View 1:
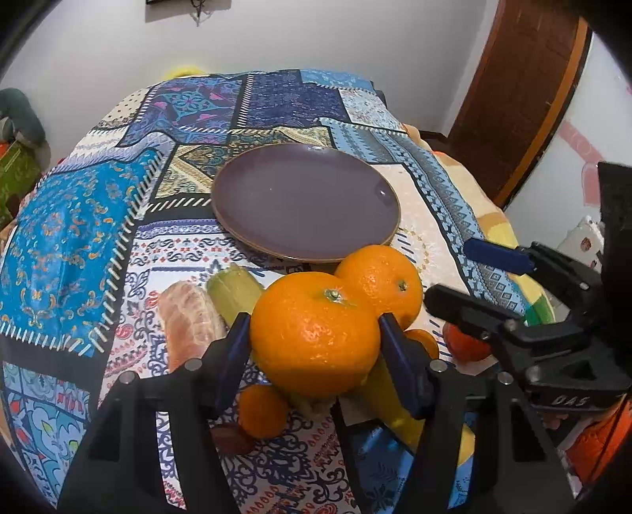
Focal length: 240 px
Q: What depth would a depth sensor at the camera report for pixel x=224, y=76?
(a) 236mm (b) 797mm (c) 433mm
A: (c) 433mm
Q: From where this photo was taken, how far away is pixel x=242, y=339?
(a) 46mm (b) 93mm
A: (b) 93mm
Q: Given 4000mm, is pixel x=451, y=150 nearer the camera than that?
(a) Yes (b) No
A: (a) Yes
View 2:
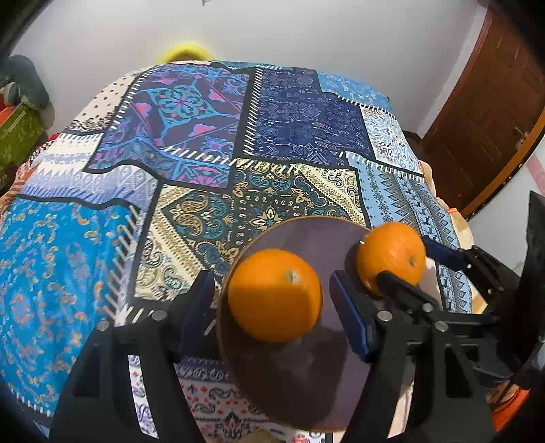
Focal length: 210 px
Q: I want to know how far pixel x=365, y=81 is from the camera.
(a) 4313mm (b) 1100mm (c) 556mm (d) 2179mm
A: (b) 1100mm
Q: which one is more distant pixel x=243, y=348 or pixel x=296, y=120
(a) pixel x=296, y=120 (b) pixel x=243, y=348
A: (a) pixel x=296, y=120
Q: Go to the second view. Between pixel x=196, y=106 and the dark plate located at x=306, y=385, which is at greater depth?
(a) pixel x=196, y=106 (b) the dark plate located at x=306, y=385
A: (a) pixel x=196, y=106
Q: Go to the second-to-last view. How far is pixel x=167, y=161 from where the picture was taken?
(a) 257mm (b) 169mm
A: (a) 257mm
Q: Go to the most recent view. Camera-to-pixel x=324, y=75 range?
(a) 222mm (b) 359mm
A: (b) 359mm
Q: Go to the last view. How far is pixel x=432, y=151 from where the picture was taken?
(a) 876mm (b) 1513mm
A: (b) 1513mm
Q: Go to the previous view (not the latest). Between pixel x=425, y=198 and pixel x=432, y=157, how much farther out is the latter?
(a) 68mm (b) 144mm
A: (a) 68mm
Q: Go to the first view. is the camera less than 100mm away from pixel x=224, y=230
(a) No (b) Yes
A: (a) No
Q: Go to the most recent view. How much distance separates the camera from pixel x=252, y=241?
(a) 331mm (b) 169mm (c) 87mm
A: (b) 169mm
